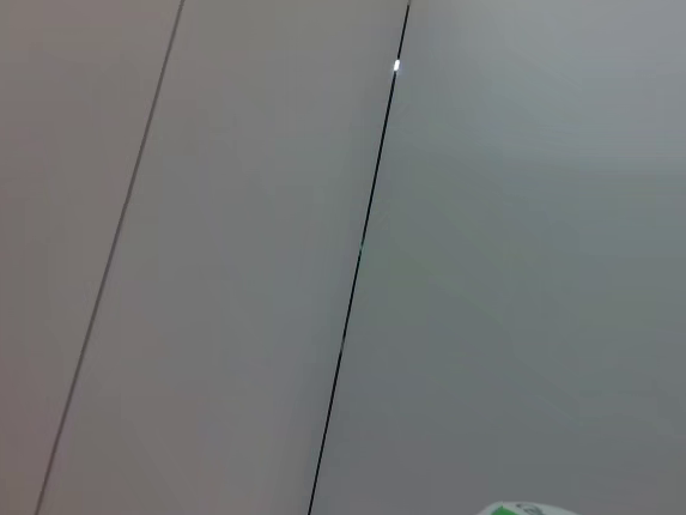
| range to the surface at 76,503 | 18.3 in |
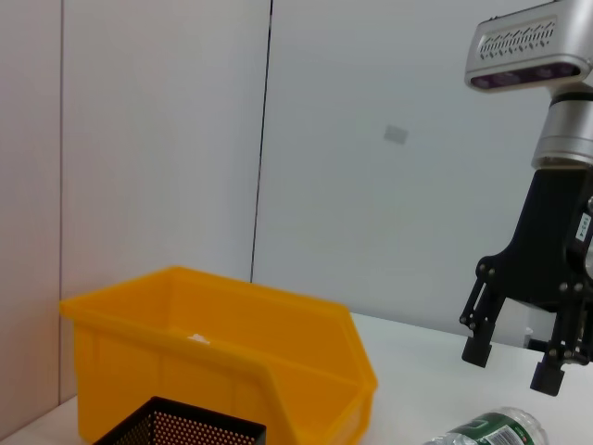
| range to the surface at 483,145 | 29.1 in |
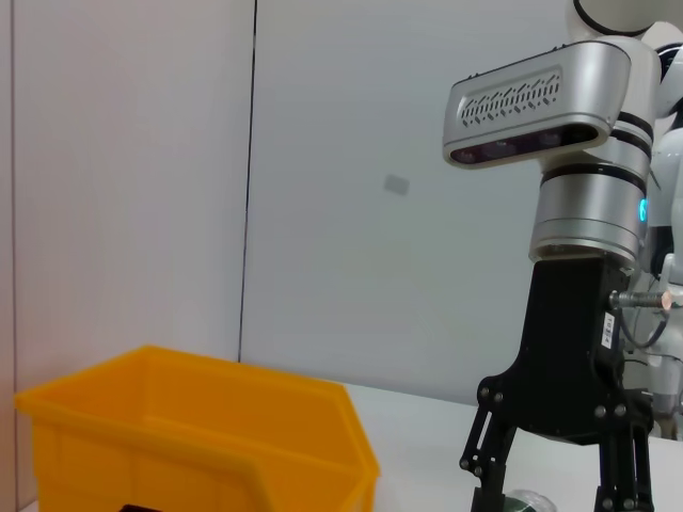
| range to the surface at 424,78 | 30.5 in |
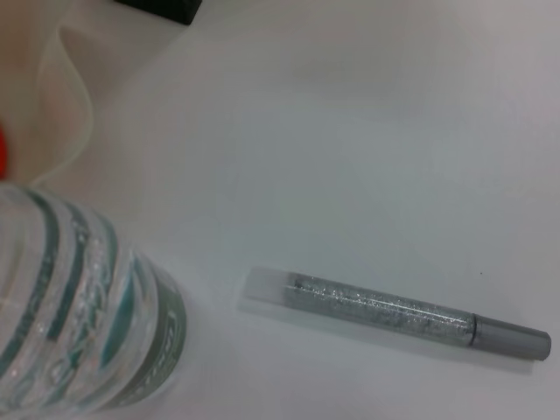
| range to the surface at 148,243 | 9.6 in |
